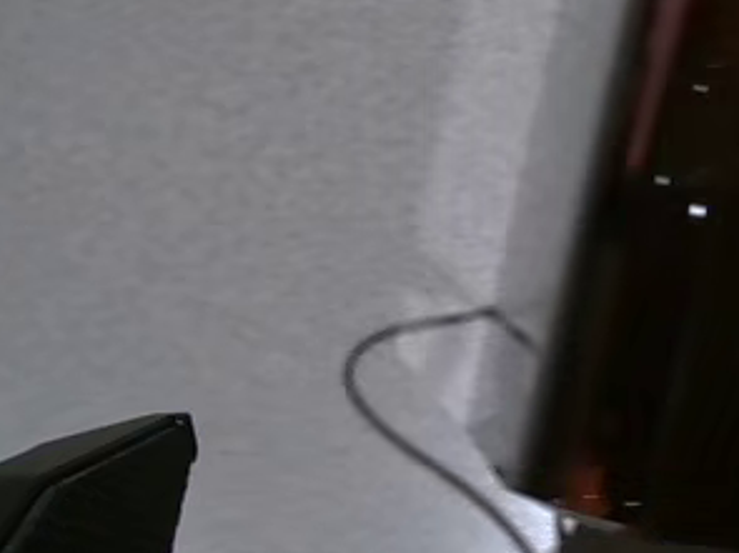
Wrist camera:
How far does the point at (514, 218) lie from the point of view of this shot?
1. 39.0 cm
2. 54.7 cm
2.
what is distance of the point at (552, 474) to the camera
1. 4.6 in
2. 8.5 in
2.
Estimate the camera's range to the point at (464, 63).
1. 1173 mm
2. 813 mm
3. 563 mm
3.
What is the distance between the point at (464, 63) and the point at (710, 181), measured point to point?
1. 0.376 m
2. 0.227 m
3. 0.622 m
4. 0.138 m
1.
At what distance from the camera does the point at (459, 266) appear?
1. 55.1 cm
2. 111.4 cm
1.
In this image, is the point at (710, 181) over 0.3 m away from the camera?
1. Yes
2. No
2.
